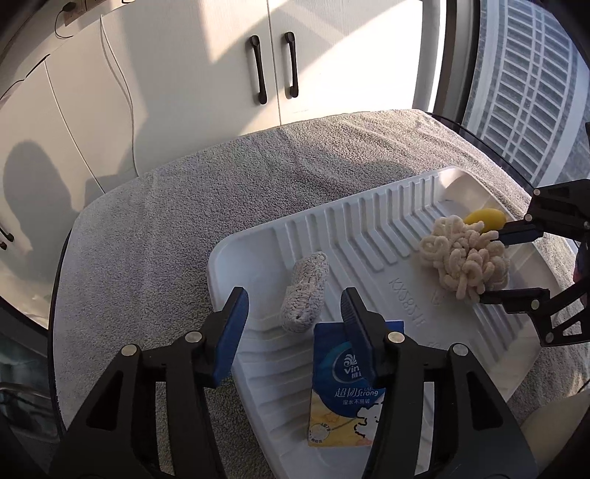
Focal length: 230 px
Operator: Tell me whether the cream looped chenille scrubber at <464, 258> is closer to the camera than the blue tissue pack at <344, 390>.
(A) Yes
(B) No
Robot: B
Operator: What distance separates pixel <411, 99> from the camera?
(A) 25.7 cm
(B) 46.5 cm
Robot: B
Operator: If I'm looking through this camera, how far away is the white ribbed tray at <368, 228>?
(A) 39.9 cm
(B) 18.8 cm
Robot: B
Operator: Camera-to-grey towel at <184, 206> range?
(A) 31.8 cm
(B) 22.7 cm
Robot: B
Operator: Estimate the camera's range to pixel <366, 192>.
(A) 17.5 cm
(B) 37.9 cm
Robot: A
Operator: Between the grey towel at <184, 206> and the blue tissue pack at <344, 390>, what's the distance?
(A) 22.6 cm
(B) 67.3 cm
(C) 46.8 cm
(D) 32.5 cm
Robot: A
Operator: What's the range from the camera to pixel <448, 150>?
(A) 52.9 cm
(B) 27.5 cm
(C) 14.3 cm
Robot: B
